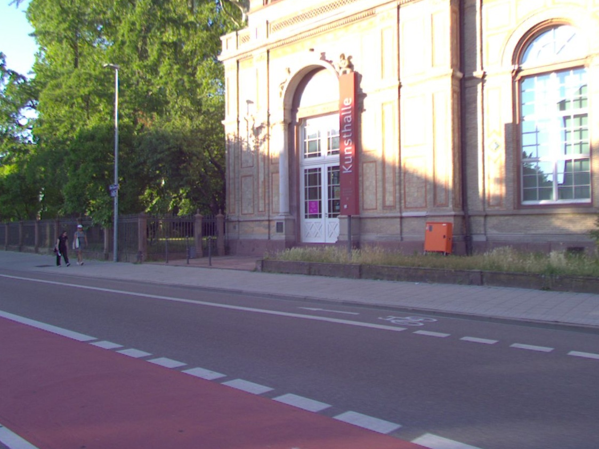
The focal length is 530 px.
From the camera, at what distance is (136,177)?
2473cm

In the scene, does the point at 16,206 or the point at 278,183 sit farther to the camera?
the point at 16,206

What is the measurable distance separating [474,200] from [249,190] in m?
10.8

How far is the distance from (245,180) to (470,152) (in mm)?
10886

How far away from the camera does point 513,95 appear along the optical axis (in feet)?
58.0

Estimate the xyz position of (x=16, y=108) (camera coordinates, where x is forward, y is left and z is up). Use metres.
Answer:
(34.12, 18.31, 7.28)

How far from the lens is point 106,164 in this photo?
24854mm

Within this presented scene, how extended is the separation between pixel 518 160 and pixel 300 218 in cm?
925

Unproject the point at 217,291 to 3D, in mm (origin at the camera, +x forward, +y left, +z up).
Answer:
(13468, 2065, -1630)

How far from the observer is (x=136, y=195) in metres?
24.8

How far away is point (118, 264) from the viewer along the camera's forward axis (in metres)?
23.7

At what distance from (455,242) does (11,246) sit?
3275cm

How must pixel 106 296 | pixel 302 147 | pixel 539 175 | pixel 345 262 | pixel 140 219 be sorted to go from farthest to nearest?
pixel 140 219 → pixel 302 147 → pixel 539 175 → pixel 345 262 → pixel 106 296

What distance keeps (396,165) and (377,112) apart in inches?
87.3

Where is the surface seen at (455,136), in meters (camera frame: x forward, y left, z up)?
(18.28, -5.39, 2.96)

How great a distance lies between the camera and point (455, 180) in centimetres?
1812

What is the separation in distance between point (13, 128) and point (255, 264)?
2580 centimetres

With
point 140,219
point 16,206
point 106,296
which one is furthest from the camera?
point 16,206

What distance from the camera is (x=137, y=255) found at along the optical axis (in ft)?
73.9

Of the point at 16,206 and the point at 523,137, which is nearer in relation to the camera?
the point at 523,137

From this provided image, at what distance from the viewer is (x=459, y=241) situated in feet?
58.8

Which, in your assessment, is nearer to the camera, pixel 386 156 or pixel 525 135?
pixel 525 135

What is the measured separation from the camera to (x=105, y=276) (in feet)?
62.2
